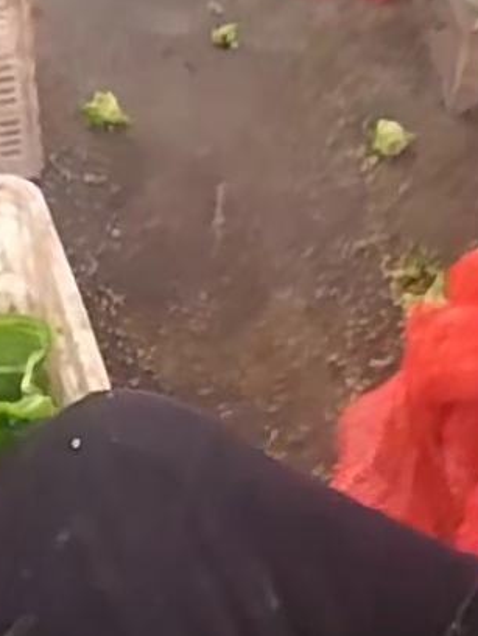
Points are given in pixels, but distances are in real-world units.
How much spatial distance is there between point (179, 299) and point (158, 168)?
271 mm

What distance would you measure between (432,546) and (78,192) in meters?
0.888

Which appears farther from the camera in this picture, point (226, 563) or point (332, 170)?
point (332, 170)

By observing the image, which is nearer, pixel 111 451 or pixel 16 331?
pixel 111 451

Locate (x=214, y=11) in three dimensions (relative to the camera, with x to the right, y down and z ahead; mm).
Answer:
(-42, -523, 1620)

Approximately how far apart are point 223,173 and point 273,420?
41.5 cm

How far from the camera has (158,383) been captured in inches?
41.47

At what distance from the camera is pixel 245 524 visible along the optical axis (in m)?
0.475

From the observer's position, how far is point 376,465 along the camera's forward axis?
0.886m

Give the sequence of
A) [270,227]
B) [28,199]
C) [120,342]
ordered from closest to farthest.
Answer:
[28,199]
[120,342]
[270,227]

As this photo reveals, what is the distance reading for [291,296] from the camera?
1.151 meters

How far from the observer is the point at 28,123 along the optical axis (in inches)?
46.36

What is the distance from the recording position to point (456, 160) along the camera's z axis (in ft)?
4.415

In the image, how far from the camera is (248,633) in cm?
45.1

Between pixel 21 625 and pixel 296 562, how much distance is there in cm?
15.9

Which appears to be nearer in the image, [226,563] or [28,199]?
[226,563]

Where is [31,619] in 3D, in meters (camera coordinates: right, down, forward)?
(-0.110, 0.160, 0.512)

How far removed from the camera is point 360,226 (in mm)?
1280

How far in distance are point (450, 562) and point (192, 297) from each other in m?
0.674

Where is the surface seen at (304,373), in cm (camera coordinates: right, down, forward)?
(7.1, 6.1, 107.7)

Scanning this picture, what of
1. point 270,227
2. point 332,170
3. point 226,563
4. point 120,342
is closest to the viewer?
point 226,563

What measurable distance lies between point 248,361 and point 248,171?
0.338 meters

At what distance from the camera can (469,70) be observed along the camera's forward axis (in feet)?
4.446
